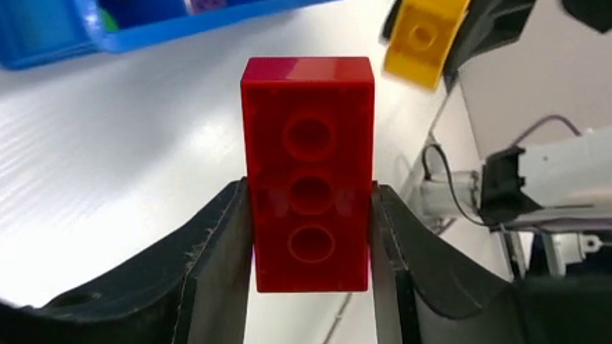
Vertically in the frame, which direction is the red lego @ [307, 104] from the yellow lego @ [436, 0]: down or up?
Down.
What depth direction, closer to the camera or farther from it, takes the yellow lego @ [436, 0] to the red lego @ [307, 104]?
Closer.
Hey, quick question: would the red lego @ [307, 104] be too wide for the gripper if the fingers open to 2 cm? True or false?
True.
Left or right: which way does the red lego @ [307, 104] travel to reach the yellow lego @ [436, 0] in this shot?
Right.
